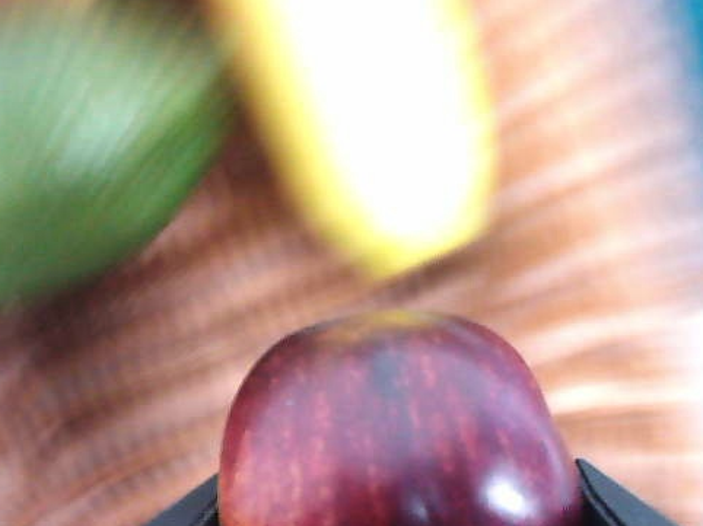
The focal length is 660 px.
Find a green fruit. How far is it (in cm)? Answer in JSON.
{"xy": [80, 123], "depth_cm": 13.6}
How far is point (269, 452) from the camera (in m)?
0.089
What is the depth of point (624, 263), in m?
0.158
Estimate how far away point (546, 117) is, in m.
0.162
